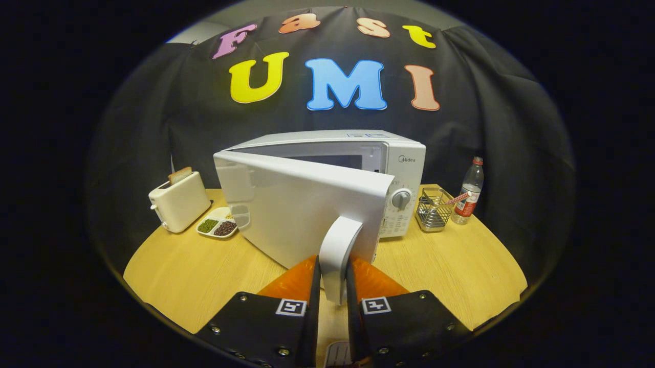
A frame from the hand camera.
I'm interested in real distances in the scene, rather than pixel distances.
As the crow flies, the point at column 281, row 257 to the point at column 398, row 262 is 22 cm.
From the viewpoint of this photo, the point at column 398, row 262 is 29 cm away.
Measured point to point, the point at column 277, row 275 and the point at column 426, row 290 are 29 cm apart.
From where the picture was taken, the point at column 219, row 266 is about 28 cm away.
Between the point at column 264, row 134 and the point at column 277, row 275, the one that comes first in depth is the point at column 277, row 275.
